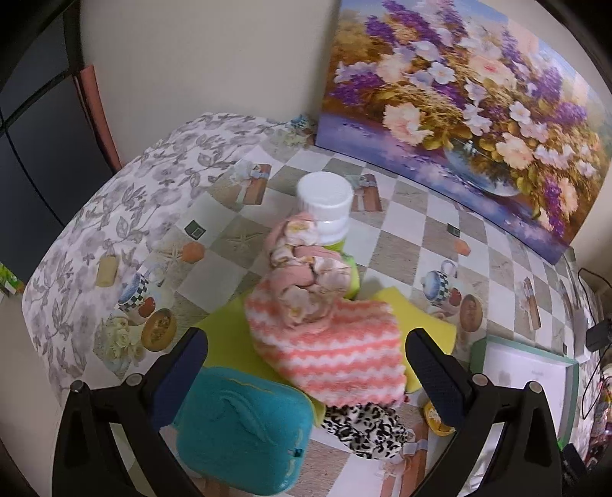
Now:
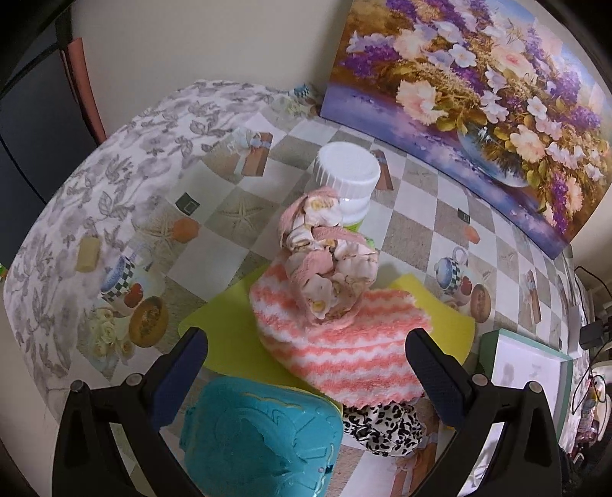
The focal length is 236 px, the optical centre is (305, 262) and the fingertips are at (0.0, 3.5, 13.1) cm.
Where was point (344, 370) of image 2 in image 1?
[326, 373]
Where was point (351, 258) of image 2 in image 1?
[327, 272]
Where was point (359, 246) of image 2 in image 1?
[334, 262]
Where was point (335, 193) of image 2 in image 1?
[311, 216]
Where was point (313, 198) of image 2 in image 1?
[292, 222]
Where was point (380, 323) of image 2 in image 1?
[352, 327]
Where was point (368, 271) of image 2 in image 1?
[342, 283]
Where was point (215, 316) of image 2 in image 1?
[217, 325]
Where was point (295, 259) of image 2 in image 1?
[276, 273]
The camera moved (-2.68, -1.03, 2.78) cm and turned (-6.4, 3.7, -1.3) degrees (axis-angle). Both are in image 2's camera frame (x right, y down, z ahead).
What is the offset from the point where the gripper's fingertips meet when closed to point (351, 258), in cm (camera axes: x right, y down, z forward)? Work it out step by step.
Match in image 1: (327, 272)
Lens distortion: small
Corrected for the turn = (327, 272) rotated by (6.4, -3.7, 1.3) degrees = (312, 246)
Parallax in x = 312 - 351 = -39 px
Pixels from centre = 312 - 305 = 7 px
Depth = (focal length · move right - pixels from centre · move ahead) / parallax = (236 · (-2.68) - 7 · 2.78) / (-39) = (-632.48 - 19.46) / (-39) = -651.94 / (-39) = 16.7 cm
Right of the camera = (x - centre x) · depth / focal length = (351 - 305) · 16.7 / 236 = 3.3 cm
Down from the camera = (y - centre y) · depth / focal length = (258 - 262) · 16.7 / 236 = -0.3 cm
Offset = (right, down, depth) - fingertips = (3.3, -0.3, 16.7) - (0.0, 3.5, 13.1) = (3.3, -3.8, 3.6) cm
Between the fingers? no
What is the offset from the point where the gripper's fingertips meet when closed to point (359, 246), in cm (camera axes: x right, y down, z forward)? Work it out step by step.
Match in image 1: (334, 262)
Lens distortion: small
Corrected for the turn = (334, 262) rotated by (6.4, -3.7, 1.3) degrees = (319, 236)
Parallax in x = 319 - 359 = -40 px
Pixels from centre = 319 - 305 = 14 px
Depth = (focal length · move right - pixels from centre · move ahead) / parallax = (236 · (-2.68) - 14 · 2.78) / (-40) = (-632.48 - 38.92) / (-40) = -671.4 / (-40) = 16.8 cm
Right of the camera = (x - centre x) · depth / focal length = (359 - 305) · 16.8 / 236 = 3.8 cm
Down from the camera = (y - centre y) · depth / focal length = (246 - 262) · 16.8 / 236 = -1.1 cm
Offset = (right, down, depth) - fingertips = (3.8, -1.1, 16.8) - (0.0, 3.5, 13.1) = (3.8, -4.6, 3.7) cm
Between the fingers? no
